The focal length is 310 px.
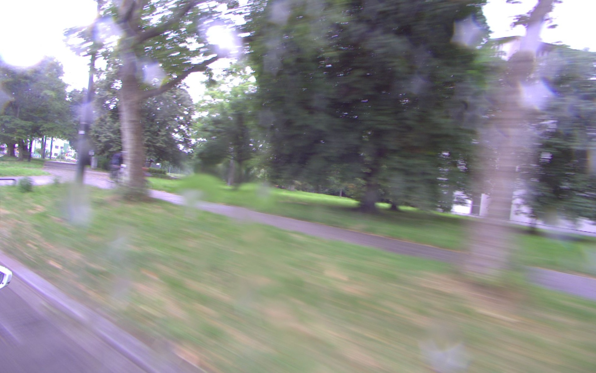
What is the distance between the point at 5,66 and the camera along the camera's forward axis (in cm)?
2823

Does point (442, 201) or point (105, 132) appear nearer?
point (442, 201)

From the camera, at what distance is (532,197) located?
14.3 meters

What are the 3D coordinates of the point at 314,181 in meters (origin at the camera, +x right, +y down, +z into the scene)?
(0.62, -0.55, 12.81)

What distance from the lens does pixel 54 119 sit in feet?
110

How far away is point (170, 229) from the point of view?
648 cm

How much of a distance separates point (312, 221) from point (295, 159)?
24.5 ft

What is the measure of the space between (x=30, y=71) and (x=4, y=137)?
312 inches

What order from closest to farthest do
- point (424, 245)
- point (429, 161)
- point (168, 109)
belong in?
point (424, 245) < point (429, 161) < point (168, 109)

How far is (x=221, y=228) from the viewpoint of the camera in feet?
23.2

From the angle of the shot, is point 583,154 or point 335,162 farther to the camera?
point 583,154

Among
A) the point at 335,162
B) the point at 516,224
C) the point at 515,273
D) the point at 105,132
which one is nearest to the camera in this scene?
the point at 515,273

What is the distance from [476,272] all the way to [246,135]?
20026 mm

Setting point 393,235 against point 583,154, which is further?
point 583,154

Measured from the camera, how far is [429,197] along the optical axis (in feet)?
38.3

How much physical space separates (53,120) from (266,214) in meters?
34.4

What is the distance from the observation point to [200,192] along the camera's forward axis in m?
15.4

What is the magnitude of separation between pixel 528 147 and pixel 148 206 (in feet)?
29.8

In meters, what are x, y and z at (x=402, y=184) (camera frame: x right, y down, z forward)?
(3.99, -0.40, 11.83)

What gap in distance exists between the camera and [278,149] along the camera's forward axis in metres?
15.5

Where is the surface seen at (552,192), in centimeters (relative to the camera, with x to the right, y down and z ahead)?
(1261, -13, 1528)

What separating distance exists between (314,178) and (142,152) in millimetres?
6448

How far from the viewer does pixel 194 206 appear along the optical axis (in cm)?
1012
